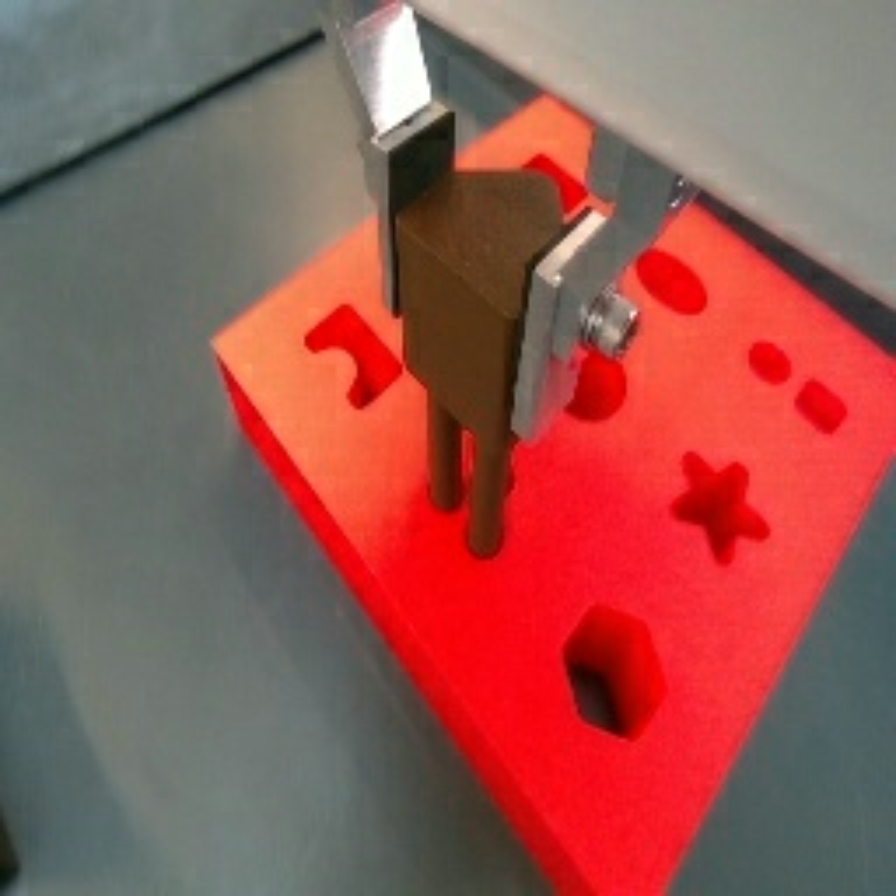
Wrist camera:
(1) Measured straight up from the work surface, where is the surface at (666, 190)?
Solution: 17.8 cm
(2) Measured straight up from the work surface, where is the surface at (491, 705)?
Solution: 5.0 cm
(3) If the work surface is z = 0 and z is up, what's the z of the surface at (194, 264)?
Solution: 0.0 cm
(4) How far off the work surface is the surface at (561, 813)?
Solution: 5.0 cm
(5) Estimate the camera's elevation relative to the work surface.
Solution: 23.5 cm
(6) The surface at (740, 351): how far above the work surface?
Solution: 5.0 cm
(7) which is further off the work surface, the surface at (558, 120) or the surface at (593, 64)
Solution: The surface at (593, 64)
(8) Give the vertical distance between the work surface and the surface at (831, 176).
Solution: 20.1 cm
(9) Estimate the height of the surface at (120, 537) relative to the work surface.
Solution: 0.0 cm
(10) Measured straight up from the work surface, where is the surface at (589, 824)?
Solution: 5.0 cm
